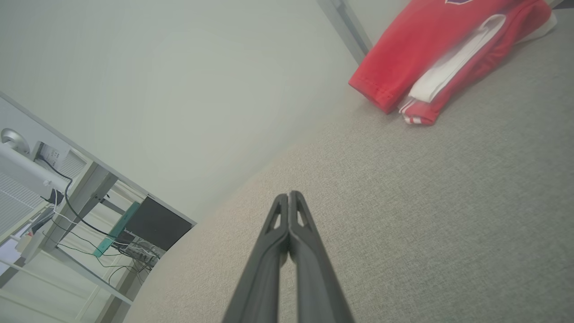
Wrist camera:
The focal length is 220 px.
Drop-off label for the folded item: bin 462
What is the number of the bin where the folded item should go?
Bin 462

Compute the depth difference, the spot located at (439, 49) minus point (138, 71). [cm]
-45.6 cm

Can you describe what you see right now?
My closed gripper points across a grey-beige fabric-like surface toward a red and white cloth item, with a pale wall behind and a shelf with cables off to the left.

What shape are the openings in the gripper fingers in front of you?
They are narrow and roughly triangular.

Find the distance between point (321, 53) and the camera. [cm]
69.8 cm

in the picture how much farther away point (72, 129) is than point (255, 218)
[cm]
41.4 cm

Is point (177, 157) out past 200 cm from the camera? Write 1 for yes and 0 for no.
0

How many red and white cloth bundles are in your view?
There is one.

